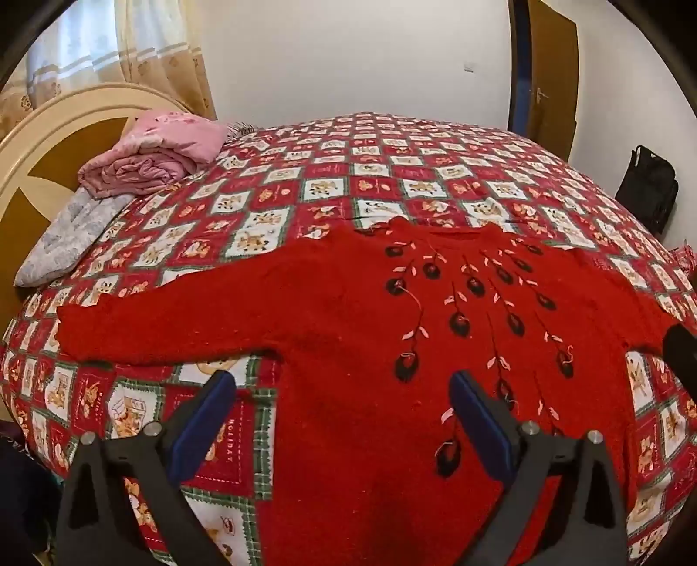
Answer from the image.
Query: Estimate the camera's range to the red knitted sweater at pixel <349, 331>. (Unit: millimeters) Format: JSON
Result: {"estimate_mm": 229}
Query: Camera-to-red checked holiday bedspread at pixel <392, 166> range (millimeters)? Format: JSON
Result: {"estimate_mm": 559}
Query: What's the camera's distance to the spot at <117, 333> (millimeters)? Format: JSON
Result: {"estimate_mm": 244}
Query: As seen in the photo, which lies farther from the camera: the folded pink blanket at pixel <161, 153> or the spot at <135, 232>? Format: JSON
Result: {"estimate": "folded pink blanket at pixel <161, 153>"}
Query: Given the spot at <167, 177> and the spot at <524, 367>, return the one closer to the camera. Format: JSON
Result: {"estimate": "spot at <524, 367>"}
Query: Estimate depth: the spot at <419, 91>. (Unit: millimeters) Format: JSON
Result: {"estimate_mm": 1581}
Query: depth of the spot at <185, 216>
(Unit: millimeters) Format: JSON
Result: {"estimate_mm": 474}
